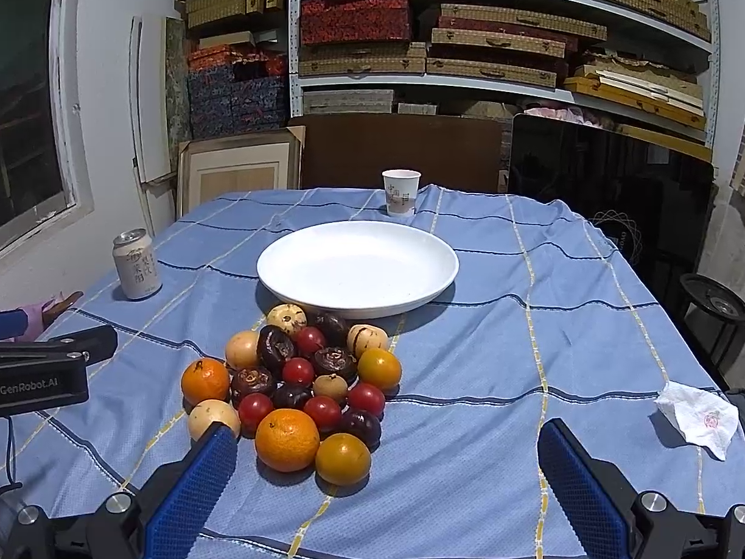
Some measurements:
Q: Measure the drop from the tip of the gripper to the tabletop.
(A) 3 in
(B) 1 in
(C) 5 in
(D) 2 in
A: (C) 5 in
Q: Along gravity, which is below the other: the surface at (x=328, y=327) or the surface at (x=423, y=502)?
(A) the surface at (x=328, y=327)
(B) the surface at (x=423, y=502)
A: (B) the surface at (x=423, y=502)
